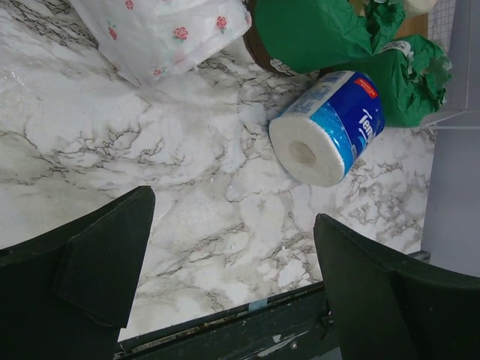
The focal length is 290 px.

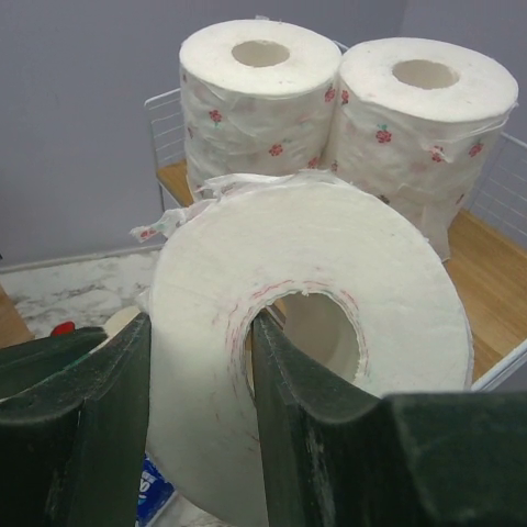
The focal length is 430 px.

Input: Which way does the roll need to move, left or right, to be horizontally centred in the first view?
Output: left
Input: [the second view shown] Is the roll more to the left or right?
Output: right
